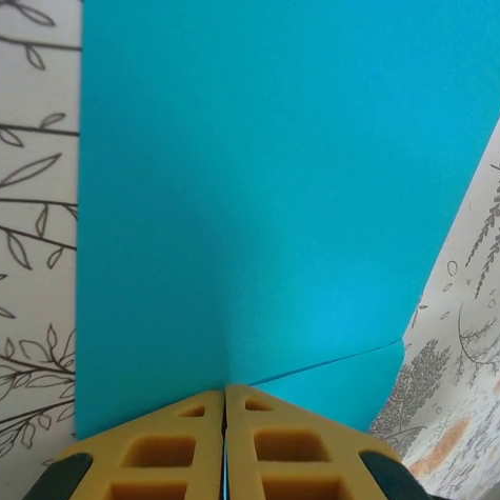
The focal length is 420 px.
the sheet at (283, 190) camera depth	7.7 cm
left-right and up-down from the gripper's centerline to the sheet at (283, 190)	right by 1.1 cm / up by 4.9 cm
